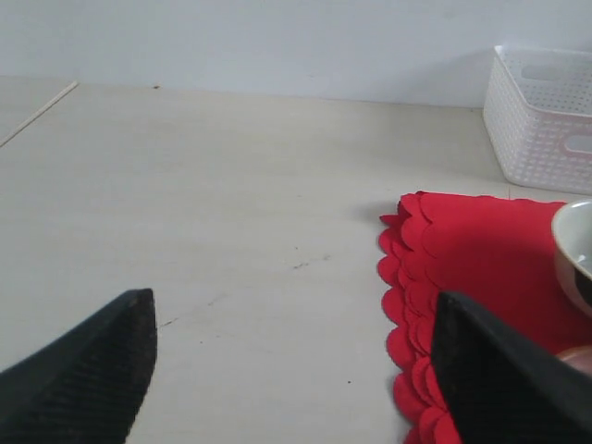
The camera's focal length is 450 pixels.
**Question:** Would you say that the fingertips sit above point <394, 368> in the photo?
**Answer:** Yes.

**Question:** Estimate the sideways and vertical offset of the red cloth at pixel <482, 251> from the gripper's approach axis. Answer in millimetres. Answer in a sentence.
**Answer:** Move 141 mm to the right and 86 mm down.

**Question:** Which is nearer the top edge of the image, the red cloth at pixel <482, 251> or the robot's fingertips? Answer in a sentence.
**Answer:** The red cloth at pixel <482, 251> is closer to the top edge than the robot's fingertips.

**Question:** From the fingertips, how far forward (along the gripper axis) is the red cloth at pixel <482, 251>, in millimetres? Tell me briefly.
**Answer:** 212 mm more.

